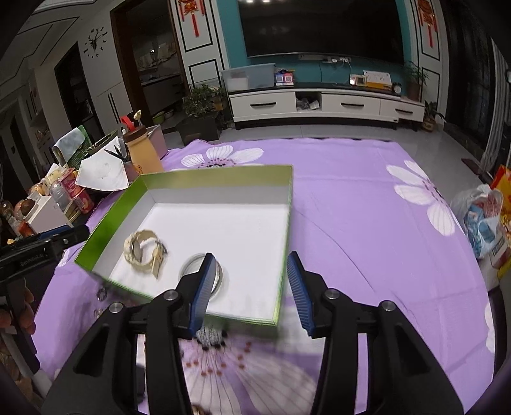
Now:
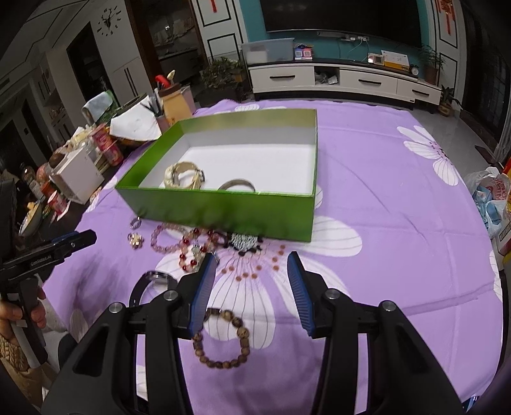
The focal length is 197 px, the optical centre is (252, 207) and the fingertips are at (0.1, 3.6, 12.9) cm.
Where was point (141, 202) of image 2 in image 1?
[103, 277]
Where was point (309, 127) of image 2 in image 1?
[284, 185]
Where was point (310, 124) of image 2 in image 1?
[285, 182]
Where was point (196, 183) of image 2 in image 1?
[156, 259]
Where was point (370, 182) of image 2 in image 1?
[354, 252]
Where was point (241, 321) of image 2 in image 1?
out of view
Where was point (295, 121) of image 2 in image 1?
[269, 178]
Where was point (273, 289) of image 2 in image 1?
[239, 388]
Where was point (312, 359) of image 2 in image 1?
out of view
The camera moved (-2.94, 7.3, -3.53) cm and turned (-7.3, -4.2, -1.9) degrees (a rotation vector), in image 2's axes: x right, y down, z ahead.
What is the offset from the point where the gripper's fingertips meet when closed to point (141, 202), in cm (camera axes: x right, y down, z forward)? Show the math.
Same point in image 1: (103, 277)
Lens distortion: too large to triangulate
Depth by eye ≈ 25.0 cm
Right of the camera ≈ -15.9 cm
Down from the camera ≈ -0.7 cm
Offset = (right, down, depth) − fingertips = (-15.9, -0.7, 25.0) − (0.1, 3.6, 12.9) = (-16.0, -4.3, 12.1) cm
Would closing now pinch that exact spot? no
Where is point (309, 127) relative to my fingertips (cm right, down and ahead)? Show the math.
Same point in image 1: (284, 185)
Lens distortion: too large to triangulate
Depth by eye ≈ 30.8 cm
Right of the camera ≈ 9.7 cm
Down from the camera ≈ -13.8 cm
Offset = (right, down, depth) − fingertips = (9.7, -13.8, 30.8) − (0.1, 3.6, 12.9) = (9.6, -17.4, 17.9) cm
Would closing now pinch that exact spot? no
